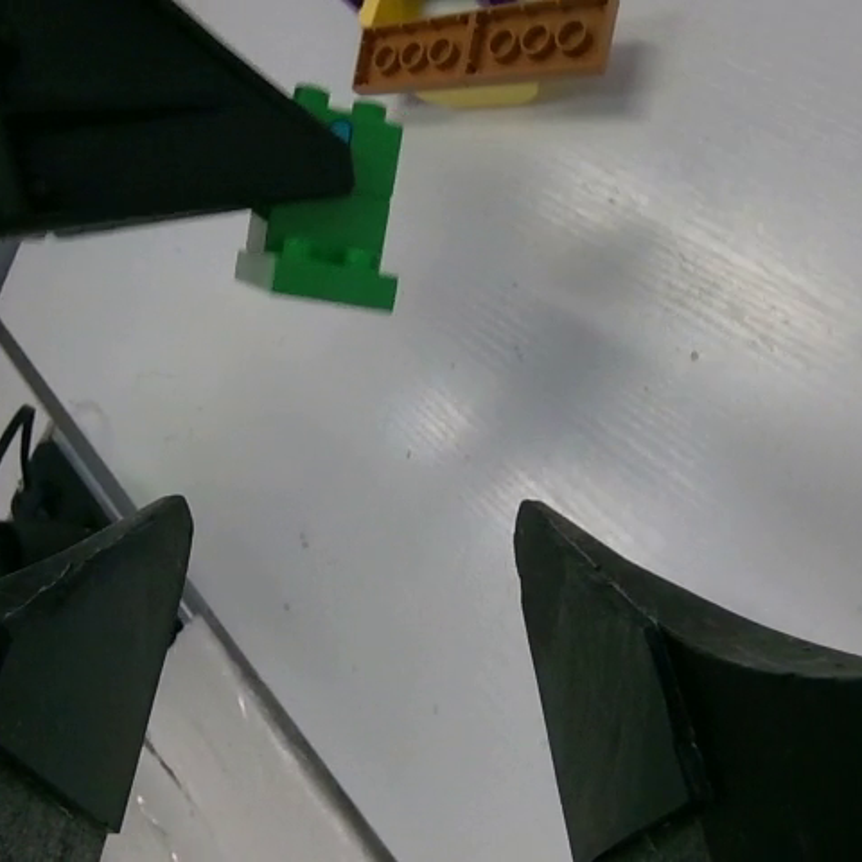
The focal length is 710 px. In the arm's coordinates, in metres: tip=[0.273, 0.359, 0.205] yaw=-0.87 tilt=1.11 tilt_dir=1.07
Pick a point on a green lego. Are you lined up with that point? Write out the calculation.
Green lego: at (315, 250)
Going straight down, the gripper lands at: (621, 514)
Error right in the picture ≈ -0.020 m
Error up in the picture ≈ 0.066 m
Picture right, in the arm's axes = (cos(yaw), sin(yaw)) = (cos(-0.87), sin(-0.87)) = (0.645, -0.764)
Picture up, in the arm's axes = (-sin(yaw), cos(yaw)) = (0.764, 0.645)
Move = error right · picture right + error up · picture up = -0.020 · (0.645, -0.764) + 0.066 · (0.764, 0.645) = (0.038, 0.058) m
Goal = tip + move = (0.273, 0.359) + (0.038, 0.058) = (0.311, 0.417) m
Distance to move = √(0.038² + 0.058²) = 0.069 m
Lined up (within 0.02 m)? 0.069 ≥ 0.02, so no
